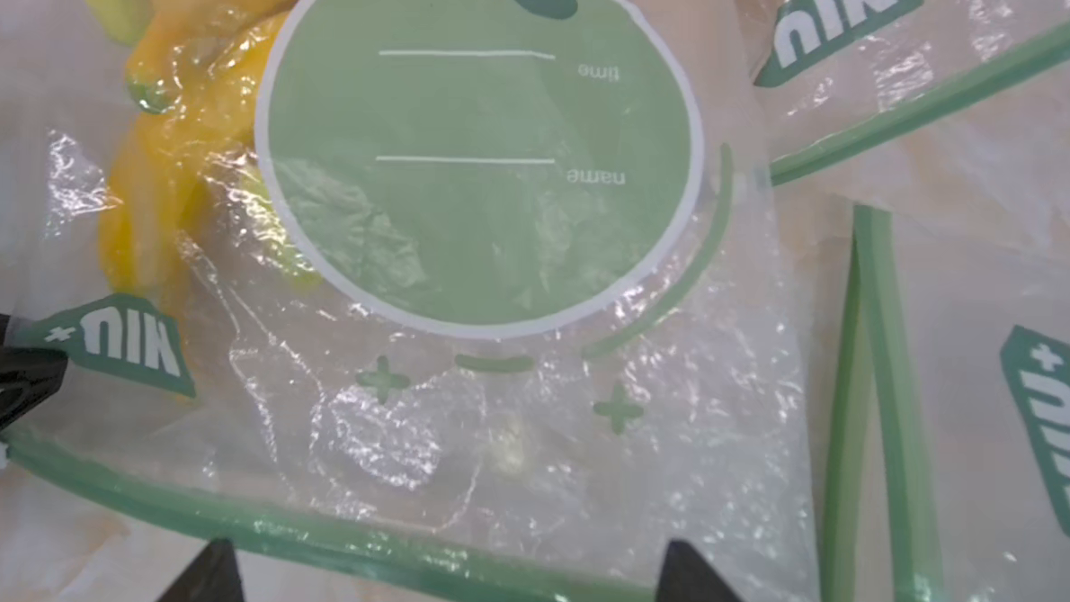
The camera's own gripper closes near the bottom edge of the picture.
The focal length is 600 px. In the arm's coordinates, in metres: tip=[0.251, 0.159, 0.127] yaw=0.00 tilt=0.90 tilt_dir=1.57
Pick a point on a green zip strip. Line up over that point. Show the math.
Green zip strip: at (409, 565)
Where the gripper would land: (458, 563)
Offset right in the picture ≈ -0.015 m
Offset up in the picture ≈ -0.001 m
Picture right, in the arm's axes = (cos(yaw), sin(yaw)) = (cos(0.00), sin(0.00)) = (1.000, 0.000)
Picture up, in the arm's axes = (-sin(yaw), cos(yaw)) = (0.000, 1.000)
Move = offset right × picture right + offset up × picture up = -0.015 × (1.000, 0.000) + (-0.001) × (0.000, 1.000) = (-0.015, -0.001) m
Target = tip + move = (0.251, 0.159) + (-0.015, -0.001) = (0.236, 0.158) m
Distance to move = √((-0.015)² + (-0.001)²) = 0.015 m
Lined up to begin with (within 0.02 m)? 0.015 < 0.02, so yes
